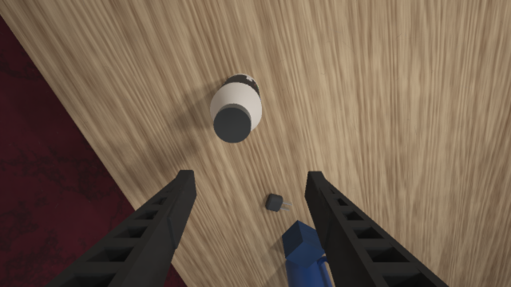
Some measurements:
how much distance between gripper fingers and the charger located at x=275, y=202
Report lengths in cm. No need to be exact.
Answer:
25 centimeters
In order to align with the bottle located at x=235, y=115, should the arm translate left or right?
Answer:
left
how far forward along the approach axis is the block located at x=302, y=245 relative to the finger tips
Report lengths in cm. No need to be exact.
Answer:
15 centimeters
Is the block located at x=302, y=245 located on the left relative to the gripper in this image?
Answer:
no
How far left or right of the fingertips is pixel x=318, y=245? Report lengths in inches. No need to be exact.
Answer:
5 inches to the right
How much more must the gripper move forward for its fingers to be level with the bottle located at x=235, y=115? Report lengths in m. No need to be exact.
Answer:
0.06 meters
